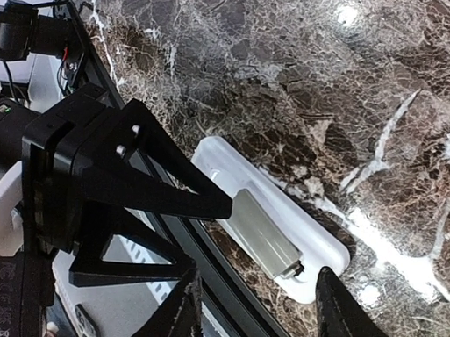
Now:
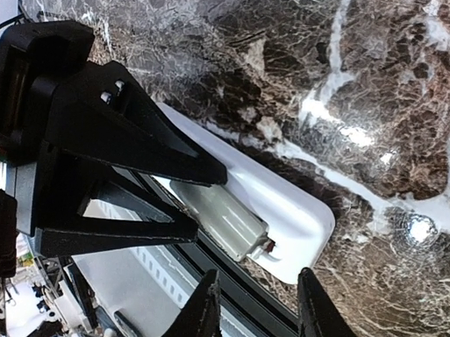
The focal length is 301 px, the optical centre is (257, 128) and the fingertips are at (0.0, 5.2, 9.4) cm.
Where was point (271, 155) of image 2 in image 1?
[310, 206]
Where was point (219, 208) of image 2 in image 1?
[265, 237]
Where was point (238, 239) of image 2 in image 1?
[276, 262]
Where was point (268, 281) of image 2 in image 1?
[272, 302]
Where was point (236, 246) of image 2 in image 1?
[273, 267]
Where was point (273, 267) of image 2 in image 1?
[292, 289]
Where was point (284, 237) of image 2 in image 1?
[312, 266]
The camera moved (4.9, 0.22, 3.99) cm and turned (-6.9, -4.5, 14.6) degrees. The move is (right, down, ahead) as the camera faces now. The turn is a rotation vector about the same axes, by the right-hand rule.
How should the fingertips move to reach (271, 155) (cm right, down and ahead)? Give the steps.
In image 1: (310, 206)
Lens distortion: small
Without the rotation = (310, 206) rotated by (6.9, 4.5, -14.6) degrees = (347, 151)
Parallax in x = 347 - 271 = 76 px
Pixels from centre = 347 - 257 = 90 px
Depth = (focal length · move right - pixels from centre · move ahead) / parallax = (301 · 4.9 - 90 · 3.99) / 76 = (1474.9 - 359.1) / 76 = 1115.8 / 76 = 14.7 cm
Right of the camera = (x - centre x) · depth / focal length = (271 - 257) · 14.7 / 301 = 0.7 cm
Down from the camera = (y - centre y) · depth / focal length = (155 - 128) · 14.7 / 301 = 1.3 cm
Offset = (right, down, depth) - fingertips = (0.7, 1.3, 14.7) - (0.0, 5.2, 9.4) = (0.7, -3.9, 5.3) cm
If I closed now, would that point be between the fingertips? no
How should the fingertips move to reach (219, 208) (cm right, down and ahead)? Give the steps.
In image 1: (265, 237)
Lens distortion: small
Without the rotation = (265, 237) rotated by (6.9, 4.5, -14.6) degrees = (310, 190)
Parallax in x = 310 - 219 = 91 px
Pixels from centre = 310 - 257 = 53 px
Depth = (focal length · move right - pixels from centre · move ahead) / parallax = (301 · 4.9 - 53 · 3.99) / 91 = (1474.9 - 211.47) / 91 = 1263.43 / 91 = 13.9 cm
Right of the camera = (x - centre x) · depth / focal length = (219 - 257) · 13.9 / 301 = -1.8 cm
Down from the camera = (y - centre y) · depth / focal length = (208 - 128) · 13.9 / 301 = 3.7 cm
Offset = (right, down, depth) - fingertips = (-1.8, 3.7, 13.9) - (0.0, 5.2, 9.4) = (-1.8, -1.5, 4.5) cm
If I closed now, would that point be between the fingertips? no
